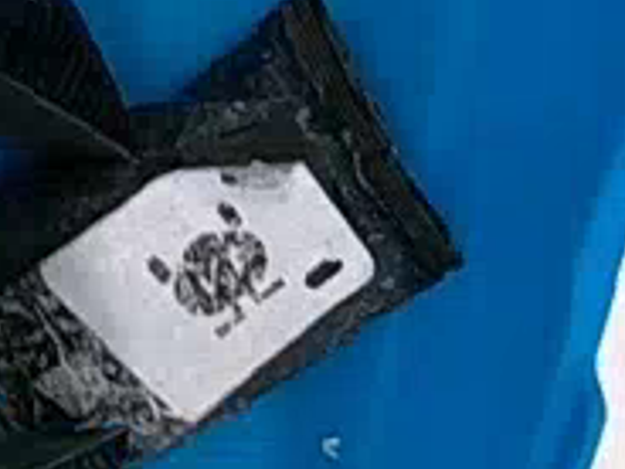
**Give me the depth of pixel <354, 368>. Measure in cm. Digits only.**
24.6

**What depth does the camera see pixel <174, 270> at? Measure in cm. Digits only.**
18.3

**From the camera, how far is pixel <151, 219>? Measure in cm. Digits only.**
18.0

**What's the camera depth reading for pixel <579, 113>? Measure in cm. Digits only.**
18.5

